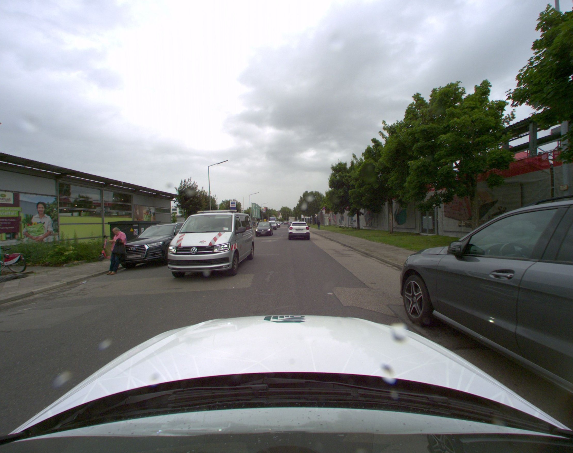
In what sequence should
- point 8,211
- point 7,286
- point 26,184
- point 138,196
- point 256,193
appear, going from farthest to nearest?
point 256,193, point 138,196, point 26,184, point 8,211, point 7,286

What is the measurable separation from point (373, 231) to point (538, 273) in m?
25.7

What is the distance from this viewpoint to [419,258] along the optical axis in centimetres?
381

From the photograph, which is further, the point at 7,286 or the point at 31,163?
the point at 31,163

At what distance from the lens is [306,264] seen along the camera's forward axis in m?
8.94

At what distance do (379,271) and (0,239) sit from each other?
17.4 meters

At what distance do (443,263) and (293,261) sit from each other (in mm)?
6494

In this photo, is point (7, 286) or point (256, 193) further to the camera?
point (256, 193)

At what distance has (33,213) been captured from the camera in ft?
44.2

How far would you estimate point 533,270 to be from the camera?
6.76 ft

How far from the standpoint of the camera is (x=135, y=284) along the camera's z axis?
265 inches

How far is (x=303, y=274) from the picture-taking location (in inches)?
287

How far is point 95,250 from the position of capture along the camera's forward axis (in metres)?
12.0

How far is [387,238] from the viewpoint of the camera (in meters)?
17.5

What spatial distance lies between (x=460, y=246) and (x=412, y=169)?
1050cm

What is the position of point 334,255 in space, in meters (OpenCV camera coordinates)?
(2.18, 1.29, 11.54)

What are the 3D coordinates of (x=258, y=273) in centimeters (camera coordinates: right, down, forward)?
(-83, 138, 744)

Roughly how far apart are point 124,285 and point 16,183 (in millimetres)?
12130

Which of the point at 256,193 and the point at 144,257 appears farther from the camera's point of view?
the point at 256,193

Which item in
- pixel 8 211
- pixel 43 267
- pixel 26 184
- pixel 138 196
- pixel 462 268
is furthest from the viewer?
pixel 138 196

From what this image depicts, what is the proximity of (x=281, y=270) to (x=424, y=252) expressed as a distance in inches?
182

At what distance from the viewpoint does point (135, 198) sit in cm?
2314

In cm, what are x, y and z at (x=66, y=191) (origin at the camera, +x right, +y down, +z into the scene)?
(-1746, -272, 1929)
